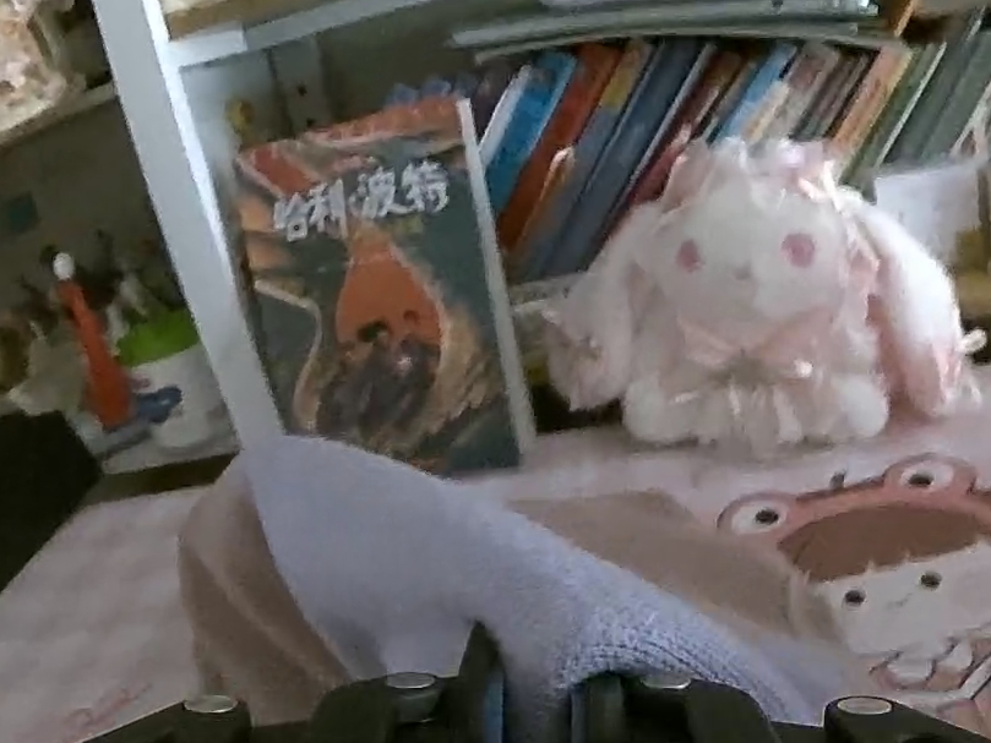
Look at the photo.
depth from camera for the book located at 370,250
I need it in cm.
54.6 cm.
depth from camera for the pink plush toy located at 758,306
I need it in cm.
48.3 cm.
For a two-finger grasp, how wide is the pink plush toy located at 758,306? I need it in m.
0.232 m.
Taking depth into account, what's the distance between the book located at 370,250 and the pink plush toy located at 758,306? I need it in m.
0.234 m.
